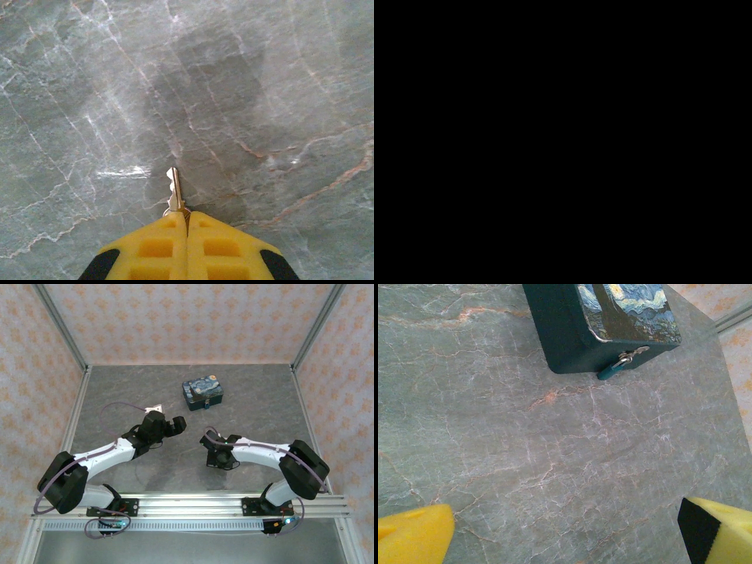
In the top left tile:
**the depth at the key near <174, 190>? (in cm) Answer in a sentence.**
The distance from the camera to the key near <174, 190> is 9.1 cm.

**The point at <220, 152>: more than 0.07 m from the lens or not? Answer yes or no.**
yes

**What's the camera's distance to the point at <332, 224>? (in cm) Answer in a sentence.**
The distance between the lens and the point at <332, 224> is 8.9 cm.

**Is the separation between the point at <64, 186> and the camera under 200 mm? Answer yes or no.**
yes

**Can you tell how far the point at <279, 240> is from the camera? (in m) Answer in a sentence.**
The distance between the lens and the point at <279, 240> is 0.094 m.

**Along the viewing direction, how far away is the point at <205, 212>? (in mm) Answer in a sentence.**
The distance between the lens and the point at <205, 212> is 94 mm.

